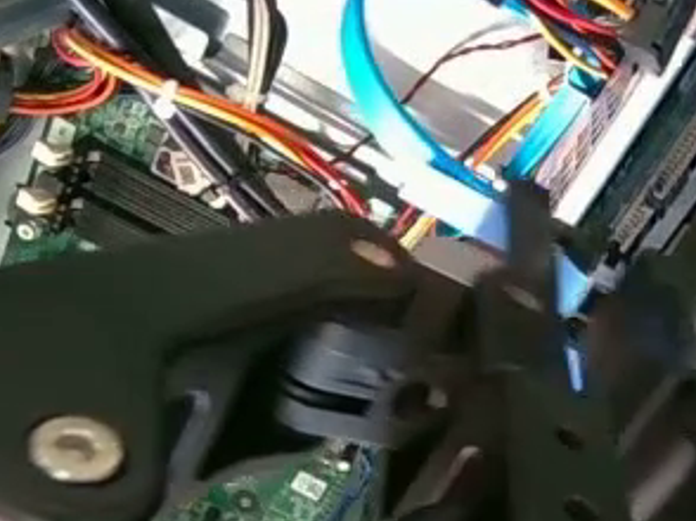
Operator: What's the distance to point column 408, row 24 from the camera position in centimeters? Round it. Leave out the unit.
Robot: 32
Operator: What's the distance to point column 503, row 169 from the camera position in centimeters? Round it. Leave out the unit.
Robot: 26
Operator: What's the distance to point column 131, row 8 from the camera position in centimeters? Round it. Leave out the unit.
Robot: 24
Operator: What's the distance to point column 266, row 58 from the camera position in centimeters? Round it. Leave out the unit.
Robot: 27
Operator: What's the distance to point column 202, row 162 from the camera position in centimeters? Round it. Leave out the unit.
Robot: 27
